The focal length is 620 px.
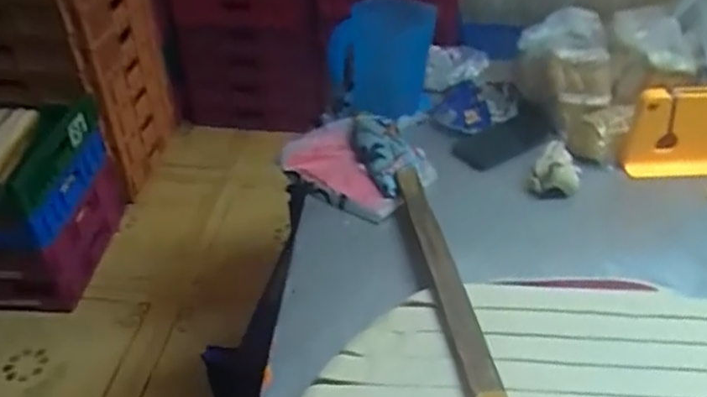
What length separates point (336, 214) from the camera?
3.021 ft

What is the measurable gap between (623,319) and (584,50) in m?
0.484

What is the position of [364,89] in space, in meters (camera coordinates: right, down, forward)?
(0.021, -0.197, 1.117)

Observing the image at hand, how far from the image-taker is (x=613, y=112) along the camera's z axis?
98.7cm

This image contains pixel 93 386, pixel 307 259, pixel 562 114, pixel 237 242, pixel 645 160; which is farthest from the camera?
pixel 237 242

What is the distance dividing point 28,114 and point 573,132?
4.906 feet

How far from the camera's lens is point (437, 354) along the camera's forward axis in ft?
2.280

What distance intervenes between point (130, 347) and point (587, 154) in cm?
128.1

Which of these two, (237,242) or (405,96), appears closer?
(405,96)

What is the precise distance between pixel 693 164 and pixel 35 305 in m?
1.636

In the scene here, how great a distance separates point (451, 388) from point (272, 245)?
1389 mm

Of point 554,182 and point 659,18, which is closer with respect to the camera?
point 554,182

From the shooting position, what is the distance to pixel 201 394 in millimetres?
1533

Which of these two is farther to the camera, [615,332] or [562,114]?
[562,114]

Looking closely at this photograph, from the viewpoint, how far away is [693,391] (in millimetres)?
667

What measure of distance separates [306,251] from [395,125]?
0.952 feet

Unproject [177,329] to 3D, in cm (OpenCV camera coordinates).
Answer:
(-46.7, 34.8, 167.5)

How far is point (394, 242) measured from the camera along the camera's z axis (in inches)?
33.40

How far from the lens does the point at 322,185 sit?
0.936 metres

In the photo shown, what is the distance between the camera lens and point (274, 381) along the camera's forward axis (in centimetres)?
70.0

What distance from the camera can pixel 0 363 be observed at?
1.611m

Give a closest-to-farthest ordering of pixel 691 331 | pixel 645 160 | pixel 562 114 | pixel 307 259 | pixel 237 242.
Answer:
pixel 691 331 → pixel 307 259 → pixel 645 160 → pixel 562 114 → pixel 237 242

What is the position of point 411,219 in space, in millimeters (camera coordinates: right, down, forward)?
(83, 30, 891)
